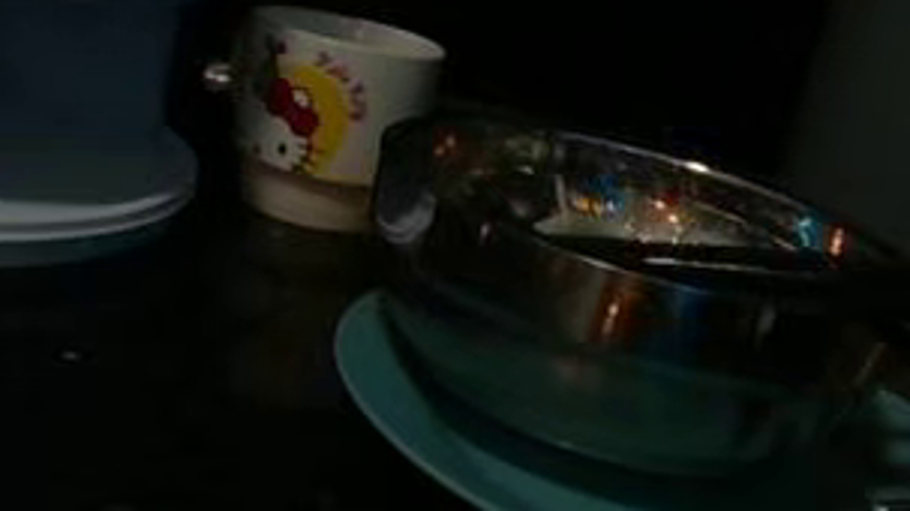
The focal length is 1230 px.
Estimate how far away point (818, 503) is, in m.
0.38
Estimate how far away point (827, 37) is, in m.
0.50
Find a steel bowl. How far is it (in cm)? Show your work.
Location: (602, 359)
Edges: (393, 247), (876, 368)
Size in the image = sqrt((876 - 393)^2 + (368 - 247)^2) = 498 px
Actual size ≈ 13.7 cm
Distance from the camera = focal length * actual size / size in the image = 1230 * 13.7 / 498 = 33.8 cm
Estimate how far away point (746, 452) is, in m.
0.34
